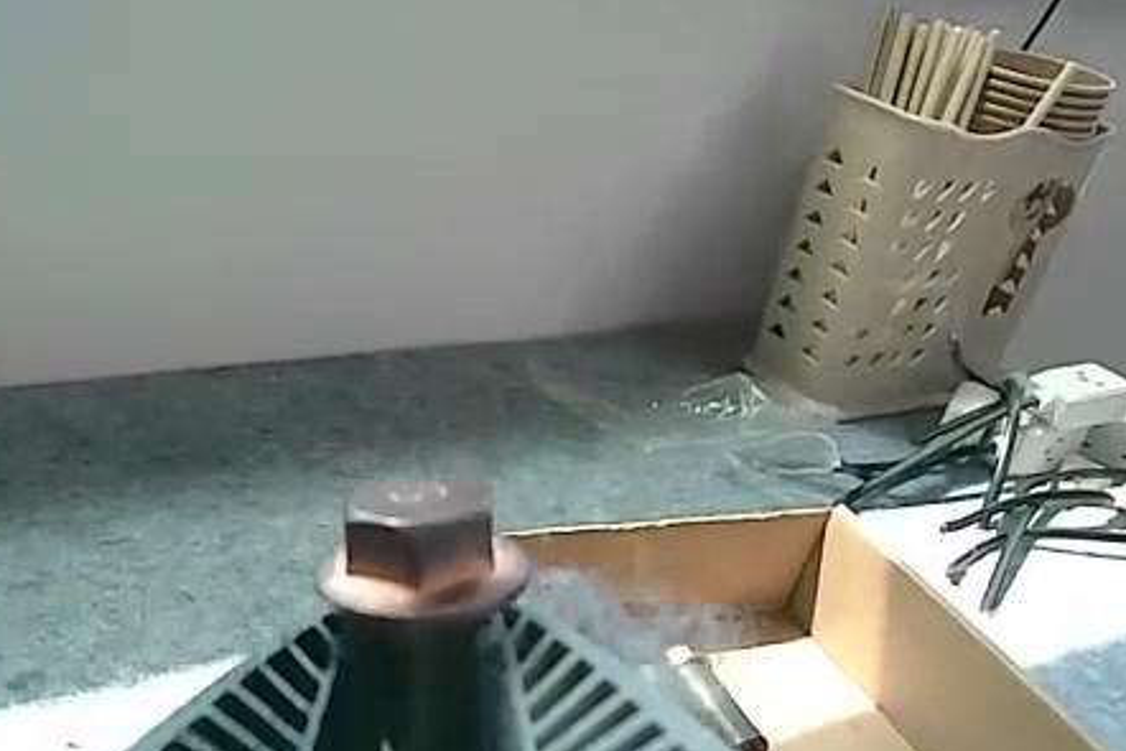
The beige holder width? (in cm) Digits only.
14.2
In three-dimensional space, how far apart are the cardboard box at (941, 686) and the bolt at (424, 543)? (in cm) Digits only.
31.5
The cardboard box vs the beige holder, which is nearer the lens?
cardboard box
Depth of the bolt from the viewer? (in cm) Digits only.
10.9
